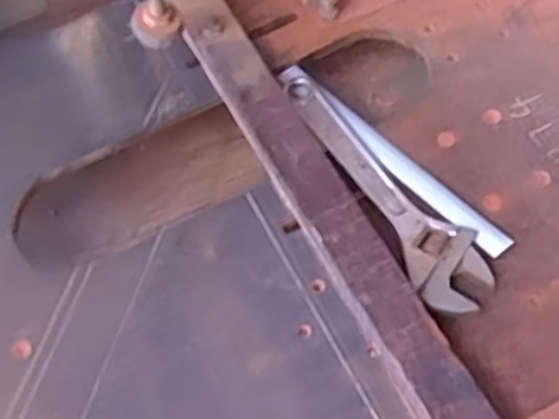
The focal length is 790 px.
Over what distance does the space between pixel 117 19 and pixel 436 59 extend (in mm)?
235

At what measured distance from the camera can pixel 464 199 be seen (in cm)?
49.0

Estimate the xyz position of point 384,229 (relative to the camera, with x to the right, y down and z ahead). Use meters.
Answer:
(0.064, 0.012, 0.481)

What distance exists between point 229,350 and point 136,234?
5.51 inches

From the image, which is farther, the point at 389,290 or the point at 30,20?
the point at 30,20

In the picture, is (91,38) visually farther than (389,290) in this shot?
Yes

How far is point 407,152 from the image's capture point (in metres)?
0.514

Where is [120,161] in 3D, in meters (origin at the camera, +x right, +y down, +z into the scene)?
(-0.115, -0.035, 0.580)

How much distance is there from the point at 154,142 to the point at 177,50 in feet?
0.227

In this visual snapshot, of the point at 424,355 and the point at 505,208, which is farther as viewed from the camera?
the point at 505,208

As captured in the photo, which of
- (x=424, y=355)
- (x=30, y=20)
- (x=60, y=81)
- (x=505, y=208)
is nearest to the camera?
(x=424, y=355)

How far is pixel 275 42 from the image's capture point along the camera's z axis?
1.843 ft

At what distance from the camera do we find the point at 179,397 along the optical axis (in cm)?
45.6

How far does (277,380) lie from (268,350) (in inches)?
0.74

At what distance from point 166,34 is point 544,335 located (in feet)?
0.988

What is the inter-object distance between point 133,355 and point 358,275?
141 millimetres

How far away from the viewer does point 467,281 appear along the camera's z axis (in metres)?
0.462

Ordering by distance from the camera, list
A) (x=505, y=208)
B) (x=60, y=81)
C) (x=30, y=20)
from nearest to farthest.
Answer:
(x=505, y=208) < (x=60, y=81) < (x=30, y=20)

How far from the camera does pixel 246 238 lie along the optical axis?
0.494m

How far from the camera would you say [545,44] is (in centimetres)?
54.2

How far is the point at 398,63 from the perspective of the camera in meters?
0.607

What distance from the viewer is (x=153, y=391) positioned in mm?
460

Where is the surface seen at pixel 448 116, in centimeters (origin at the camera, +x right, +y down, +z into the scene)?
(11.2, -6.2, 52.1)
